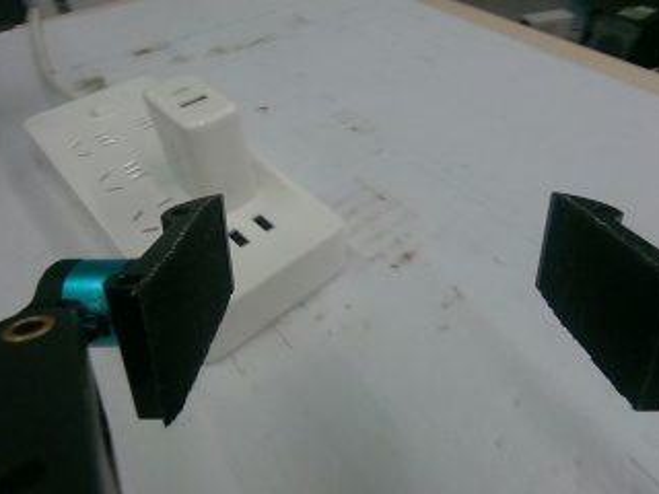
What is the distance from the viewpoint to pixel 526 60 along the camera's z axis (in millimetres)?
379

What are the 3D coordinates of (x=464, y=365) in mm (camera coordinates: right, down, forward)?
(58, 51, 189)

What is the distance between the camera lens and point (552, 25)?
1.78 meters

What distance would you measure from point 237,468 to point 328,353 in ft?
0.19

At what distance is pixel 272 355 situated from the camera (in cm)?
19.8

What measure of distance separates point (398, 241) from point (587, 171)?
136 millimetres

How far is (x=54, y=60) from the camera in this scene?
42.0 centimetres

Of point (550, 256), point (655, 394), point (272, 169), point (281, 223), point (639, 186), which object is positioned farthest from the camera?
point (639, 186)

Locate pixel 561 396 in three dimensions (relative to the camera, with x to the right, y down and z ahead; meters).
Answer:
(0.094, 0.061, 0.177)

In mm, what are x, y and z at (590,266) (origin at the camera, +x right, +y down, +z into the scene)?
(53, 4, 89)

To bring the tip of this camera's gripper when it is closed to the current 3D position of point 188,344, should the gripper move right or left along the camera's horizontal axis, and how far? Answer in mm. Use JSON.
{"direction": "left", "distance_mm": 41}

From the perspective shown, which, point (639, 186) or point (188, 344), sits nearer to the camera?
point (188, 344)

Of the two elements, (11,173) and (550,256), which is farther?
(11,173)

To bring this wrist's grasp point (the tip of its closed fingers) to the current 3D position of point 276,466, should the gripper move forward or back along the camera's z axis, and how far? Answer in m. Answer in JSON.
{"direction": "forward", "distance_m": 0.054}

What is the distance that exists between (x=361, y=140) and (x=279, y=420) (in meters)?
0.20

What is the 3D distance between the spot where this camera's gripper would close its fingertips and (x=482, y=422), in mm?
98

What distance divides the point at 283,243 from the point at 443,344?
0.276 feet

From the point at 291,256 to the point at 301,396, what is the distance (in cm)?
5.9

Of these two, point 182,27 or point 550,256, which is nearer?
point 550,256

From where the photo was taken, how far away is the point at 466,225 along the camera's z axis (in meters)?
0.25

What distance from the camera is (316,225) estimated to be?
0.685 ft

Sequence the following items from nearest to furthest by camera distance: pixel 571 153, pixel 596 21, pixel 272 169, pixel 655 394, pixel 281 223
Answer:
pixel 655 394 < pixel 281 223 < pixel 272 169 < pixel 571 153 < pixel 596 21

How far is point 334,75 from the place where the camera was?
0.38m

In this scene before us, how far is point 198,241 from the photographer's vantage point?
0.10 m

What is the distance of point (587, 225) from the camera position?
0.09 m

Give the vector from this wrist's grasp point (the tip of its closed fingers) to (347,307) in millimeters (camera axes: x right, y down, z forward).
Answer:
(-5, 22, 101)

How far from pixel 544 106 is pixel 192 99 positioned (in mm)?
259
